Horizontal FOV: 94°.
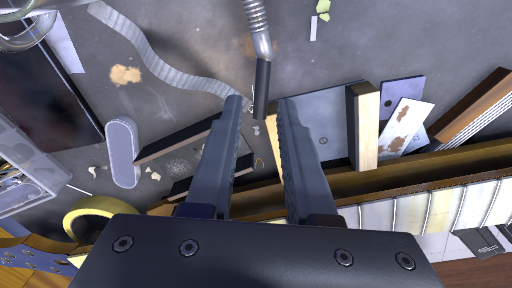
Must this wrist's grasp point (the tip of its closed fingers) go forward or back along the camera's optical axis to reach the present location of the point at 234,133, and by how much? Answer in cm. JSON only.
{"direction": "back", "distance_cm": 4.7}

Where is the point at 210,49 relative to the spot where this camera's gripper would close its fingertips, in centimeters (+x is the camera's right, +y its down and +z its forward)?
(-4.1, -5.4, 3.4)

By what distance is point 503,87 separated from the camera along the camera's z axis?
20.2cm

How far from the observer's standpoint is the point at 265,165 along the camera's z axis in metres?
0.271

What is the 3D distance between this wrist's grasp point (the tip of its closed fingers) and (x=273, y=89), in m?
0.060

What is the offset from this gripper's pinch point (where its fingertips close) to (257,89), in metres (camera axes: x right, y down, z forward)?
(-0.002, -0.015, 0.011)

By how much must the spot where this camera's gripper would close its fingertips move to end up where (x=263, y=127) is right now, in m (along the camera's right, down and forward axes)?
(0.005, 0.008, 0.076)

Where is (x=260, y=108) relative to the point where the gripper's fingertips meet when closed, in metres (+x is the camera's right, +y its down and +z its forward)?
(0.001, -0.002, 0.015)

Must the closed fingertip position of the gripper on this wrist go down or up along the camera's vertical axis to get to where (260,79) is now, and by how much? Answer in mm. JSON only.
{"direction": "up", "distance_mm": 22}

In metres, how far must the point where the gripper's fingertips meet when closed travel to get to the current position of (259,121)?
0.072

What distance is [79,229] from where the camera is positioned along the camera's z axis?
12.51 inches

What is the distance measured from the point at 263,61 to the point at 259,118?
42 mm

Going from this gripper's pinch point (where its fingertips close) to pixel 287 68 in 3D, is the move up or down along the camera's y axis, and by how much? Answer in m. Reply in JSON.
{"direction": "up", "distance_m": 0.041}

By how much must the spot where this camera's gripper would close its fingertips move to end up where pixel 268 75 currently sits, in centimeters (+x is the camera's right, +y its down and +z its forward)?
(0.6, -2.5, 0.9)

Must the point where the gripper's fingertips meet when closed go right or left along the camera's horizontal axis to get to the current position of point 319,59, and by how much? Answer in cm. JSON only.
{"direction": "right", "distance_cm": 5.2}

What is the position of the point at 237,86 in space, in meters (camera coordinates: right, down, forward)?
(-0.017, -0.053, 0.218)

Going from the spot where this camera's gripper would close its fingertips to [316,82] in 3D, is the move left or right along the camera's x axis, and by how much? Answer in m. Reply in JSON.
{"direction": "right", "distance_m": 0.052}

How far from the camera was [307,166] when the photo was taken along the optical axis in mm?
101
